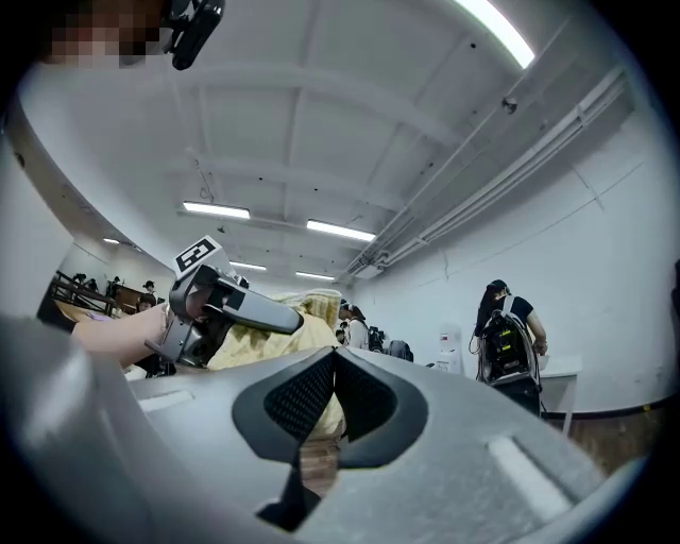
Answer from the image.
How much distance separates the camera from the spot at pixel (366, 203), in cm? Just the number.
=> 310.4
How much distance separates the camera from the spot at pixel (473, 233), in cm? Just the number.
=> 206.6
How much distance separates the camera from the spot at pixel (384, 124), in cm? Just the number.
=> 177.4
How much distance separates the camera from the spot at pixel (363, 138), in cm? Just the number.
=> 200.4
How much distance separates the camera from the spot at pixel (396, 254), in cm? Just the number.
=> 317.3
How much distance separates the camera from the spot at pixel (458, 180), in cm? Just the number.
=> 213.1
